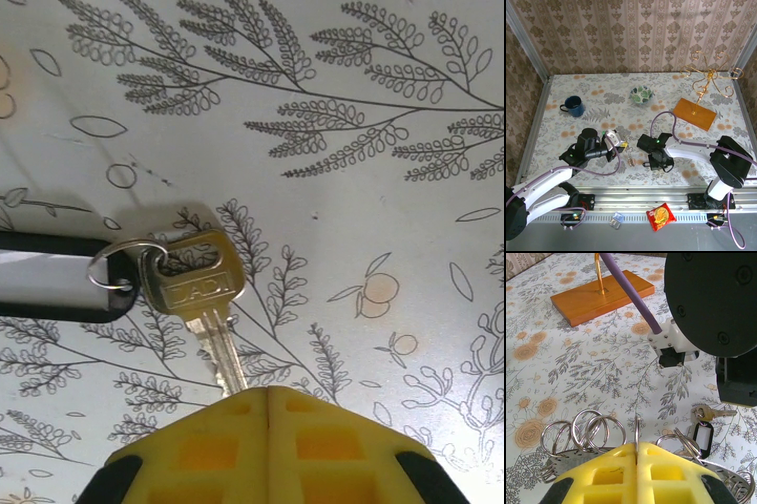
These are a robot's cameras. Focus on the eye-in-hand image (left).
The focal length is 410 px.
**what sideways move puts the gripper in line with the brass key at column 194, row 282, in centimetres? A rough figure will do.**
left: 2

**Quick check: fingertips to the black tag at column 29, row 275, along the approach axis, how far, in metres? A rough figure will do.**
0.02

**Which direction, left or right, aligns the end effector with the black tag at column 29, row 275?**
left

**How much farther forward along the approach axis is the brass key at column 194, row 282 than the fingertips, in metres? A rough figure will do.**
0.02

